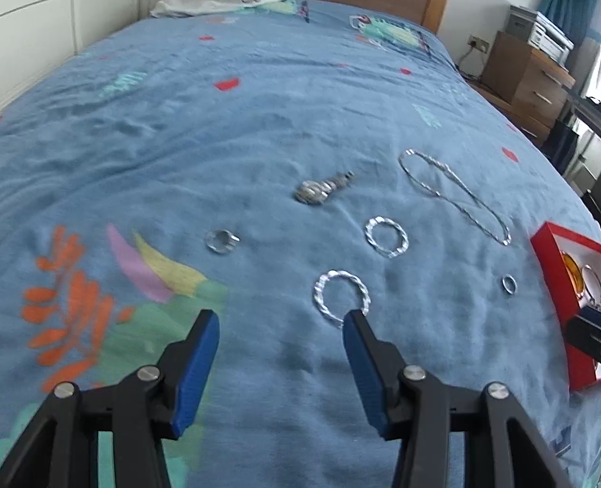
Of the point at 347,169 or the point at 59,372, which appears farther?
the point at 347,169

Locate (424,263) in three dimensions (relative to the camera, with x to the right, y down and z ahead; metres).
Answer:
(0.106, 0.017, 0.239)

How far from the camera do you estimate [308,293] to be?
20.4cm

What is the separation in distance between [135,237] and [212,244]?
0.061m

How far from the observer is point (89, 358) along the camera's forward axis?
0.472ft

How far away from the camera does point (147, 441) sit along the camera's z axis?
0.159 ft

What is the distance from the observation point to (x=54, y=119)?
0.982 ft

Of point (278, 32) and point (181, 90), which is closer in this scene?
point (181, 90)

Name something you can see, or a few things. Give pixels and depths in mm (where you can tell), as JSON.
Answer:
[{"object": "bed", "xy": [237, 129], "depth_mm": 308}, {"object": "long necklace", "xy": [451, 194]}, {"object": "small ring", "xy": [221, 241]}, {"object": "bunched chain", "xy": [322, 189]}]

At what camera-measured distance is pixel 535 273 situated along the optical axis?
25.4cm

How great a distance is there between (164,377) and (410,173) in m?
0.316

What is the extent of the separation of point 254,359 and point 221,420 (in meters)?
0.043

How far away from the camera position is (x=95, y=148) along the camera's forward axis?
0.259 metres

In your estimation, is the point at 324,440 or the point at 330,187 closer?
the point at 324,440

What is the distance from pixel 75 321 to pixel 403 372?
0.198 metres

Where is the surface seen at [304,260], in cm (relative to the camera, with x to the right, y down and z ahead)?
(0.3, 1.2, 22.0)

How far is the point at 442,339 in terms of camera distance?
200 millimetres

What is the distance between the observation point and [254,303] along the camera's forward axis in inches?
7.54
